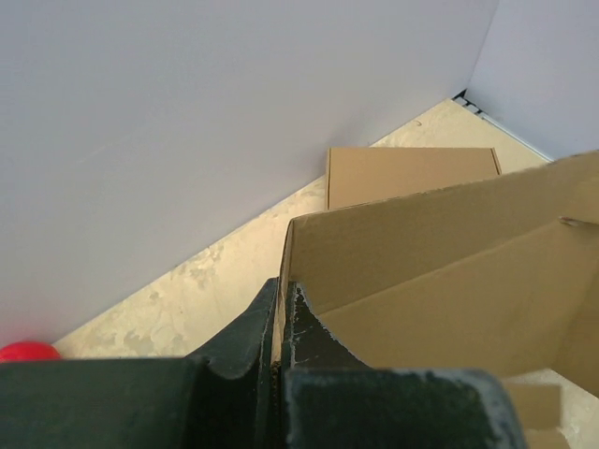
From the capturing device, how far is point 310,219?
148 millimetres

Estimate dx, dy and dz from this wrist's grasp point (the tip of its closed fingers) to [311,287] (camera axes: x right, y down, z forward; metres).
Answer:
(0.011, 0.003, 0.016)

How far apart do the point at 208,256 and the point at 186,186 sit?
13.8 cm

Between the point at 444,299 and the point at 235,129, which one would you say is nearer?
the point at 444,299

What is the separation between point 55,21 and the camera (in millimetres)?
277

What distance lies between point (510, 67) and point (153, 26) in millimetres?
621

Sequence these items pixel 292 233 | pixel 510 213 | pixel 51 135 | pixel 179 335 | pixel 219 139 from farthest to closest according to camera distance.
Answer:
pixel 179 335 > pixel 219 139 > pixel 51 135 > pixel 510 213 > pixel 292 233

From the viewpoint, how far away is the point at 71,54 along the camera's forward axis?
0.977ft

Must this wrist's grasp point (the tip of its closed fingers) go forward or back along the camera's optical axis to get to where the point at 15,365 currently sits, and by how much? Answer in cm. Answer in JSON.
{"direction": "back", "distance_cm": 11.5}

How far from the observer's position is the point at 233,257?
0.565 metres

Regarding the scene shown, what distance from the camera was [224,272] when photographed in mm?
553

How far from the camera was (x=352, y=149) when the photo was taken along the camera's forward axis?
1.914 ft

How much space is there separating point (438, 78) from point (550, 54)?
174mm

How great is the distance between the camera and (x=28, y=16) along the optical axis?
0.266 metres

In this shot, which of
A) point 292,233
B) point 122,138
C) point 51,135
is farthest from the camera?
point 122,138

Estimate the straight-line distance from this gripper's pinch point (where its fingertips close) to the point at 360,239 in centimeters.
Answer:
4.3

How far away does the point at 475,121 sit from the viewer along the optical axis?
0.693 metres

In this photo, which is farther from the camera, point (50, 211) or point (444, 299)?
point (50, 211)

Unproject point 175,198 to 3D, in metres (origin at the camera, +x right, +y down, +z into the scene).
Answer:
(-0.169, -0.037, 0.474)

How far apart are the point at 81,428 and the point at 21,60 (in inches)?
13.93

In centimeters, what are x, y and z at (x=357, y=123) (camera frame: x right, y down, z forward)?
(8.6, -17.4, 60.6)

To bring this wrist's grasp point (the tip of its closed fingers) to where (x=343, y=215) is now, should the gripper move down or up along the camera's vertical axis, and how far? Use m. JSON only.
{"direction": "up", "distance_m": 0.029}

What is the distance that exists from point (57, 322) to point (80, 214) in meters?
0.187

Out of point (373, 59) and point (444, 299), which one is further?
point (373, 59)

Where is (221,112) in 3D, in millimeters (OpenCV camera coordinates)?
(-99, -135, 428)

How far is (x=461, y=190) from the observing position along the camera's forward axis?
0.190 metres

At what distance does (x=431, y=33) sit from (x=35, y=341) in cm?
71.9
